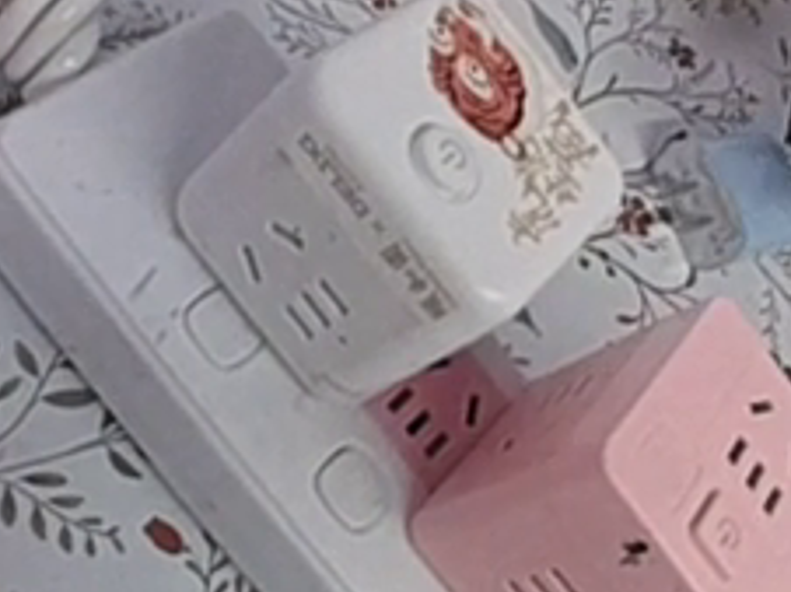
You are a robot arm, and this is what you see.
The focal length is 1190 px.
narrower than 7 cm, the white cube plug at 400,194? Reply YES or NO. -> YES.
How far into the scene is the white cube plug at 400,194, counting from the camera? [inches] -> Approx. 7.7 in.
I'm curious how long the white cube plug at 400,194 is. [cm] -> Approx. 7.7 cm.
